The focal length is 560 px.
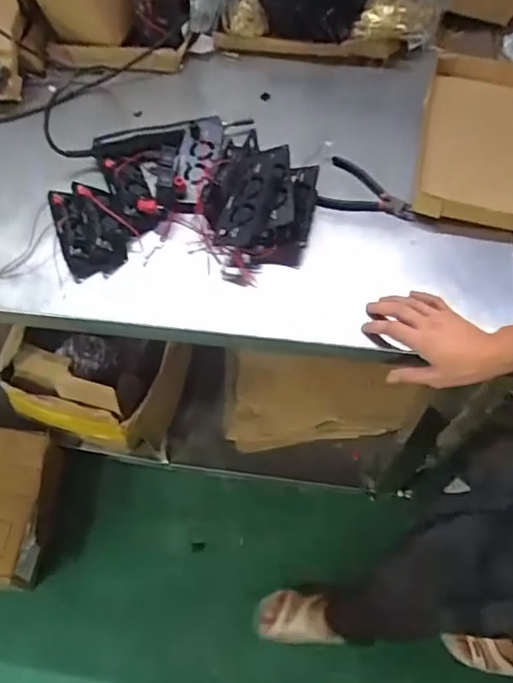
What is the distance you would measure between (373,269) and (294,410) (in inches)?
25.93

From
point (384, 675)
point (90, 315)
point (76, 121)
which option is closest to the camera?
point (90, 315)

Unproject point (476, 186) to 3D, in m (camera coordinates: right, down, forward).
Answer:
(0.375, -0.264, 0.956)

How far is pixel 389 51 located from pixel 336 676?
49.64 inches

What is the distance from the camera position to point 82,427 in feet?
4.328

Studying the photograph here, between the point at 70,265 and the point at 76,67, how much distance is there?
0.414 m

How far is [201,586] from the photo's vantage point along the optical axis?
1.396 meters

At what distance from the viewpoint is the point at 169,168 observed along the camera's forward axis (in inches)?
31.86

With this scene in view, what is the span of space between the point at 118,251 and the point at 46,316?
0.128 metres

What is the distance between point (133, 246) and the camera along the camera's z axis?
77.6 centimetres

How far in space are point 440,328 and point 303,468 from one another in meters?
0.877

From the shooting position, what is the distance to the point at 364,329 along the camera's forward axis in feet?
2.325

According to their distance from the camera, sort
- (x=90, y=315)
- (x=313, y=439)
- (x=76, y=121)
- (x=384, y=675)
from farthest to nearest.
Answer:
1. (x=313, y=439)
2. (x=384, y=675)
3. (x=76, y=121)
4. (x=90, y=315)

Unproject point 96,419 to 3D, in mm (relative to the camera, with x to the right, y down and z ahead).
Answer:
(-369, 179, 1291)

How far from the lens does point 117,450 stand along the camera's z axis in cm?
140.6

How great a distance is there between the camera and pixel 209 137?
2.820 feet

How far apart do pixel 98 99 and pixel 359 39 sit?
447 mm

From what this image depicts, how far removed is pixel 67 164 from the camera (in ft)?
2.786

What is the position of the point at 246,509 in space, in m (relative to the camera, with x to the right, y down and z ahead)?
(-0.025, 0.407, 1.376)

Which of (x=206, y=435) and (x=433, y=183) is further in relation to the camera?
(x=206, y=435)

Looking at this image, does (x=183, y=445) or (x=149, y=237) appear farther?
(x=183, y=445)

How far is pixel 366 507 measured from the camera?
4.409ft

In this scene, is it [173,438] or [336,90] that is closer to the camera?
[336,90]
